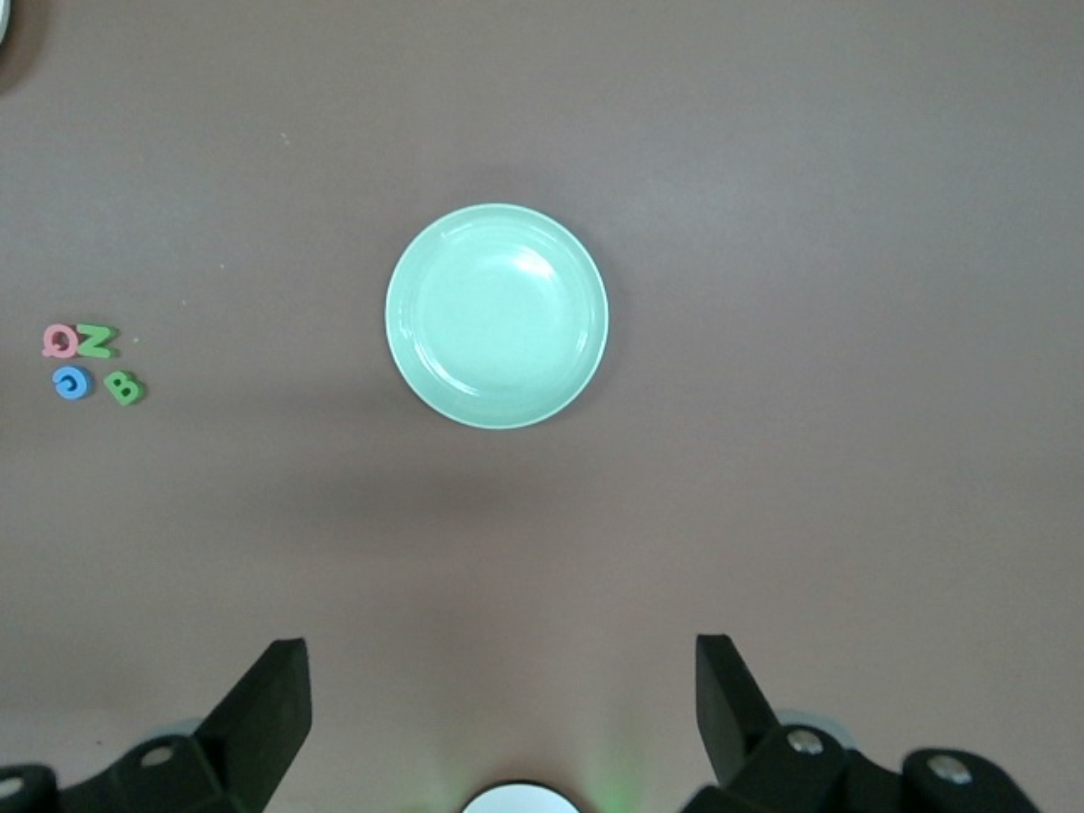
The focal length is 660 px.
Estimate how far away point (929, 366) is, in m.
0.601
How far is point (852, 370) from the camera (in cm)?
60.4
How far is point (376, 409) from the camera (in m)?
0.625
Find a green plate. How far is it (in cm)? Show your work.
Location: (497, 314)
Opposite edges: (497, 204), (497, 429)
Span in the image = 429 − 204 = 225 px
True span ≈ 19.9 cm
Depth = focal length × true span / span in the image = 660 × 19.9 / 225 = 58.4 cm
